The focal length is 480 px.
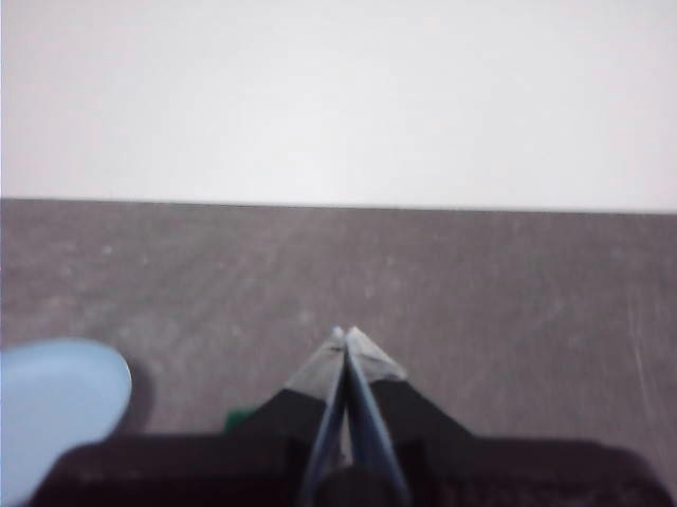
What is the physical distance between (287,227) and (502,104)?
373 mm

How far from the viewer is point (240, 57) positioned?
2.444 ft

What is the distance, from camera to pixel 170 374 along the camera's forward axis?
0.456 m

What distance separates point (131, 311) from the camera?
1.828 feet

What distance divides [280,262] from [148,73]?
40.8 centimetres

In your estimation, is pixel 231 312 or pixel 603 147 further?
pixel 603 147

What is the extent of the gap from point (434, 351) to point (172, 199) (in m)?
0.610

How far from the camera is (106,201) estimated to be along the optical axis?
900 mm

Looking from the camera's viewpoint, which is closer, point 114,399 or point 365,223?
point 114,399

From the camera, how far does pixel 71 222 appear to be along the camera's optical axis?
812mm

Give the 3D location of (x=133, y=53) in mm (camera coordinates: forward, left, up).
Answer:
(770, 342, 320)

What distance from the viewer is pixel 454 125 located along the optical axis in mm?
732

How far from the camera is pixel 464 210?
2.531 feet

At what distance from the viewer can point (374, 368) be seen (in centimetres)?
10.6

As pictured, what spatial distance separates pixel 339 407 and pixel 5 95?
99.5 cm

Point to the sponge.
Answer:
(240, 418)

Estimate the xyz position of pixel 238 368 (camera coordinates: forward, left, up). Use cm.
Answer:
(45.8, 10.4, -11.2)

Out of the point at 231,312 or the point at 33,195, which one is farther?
the point at 33,195
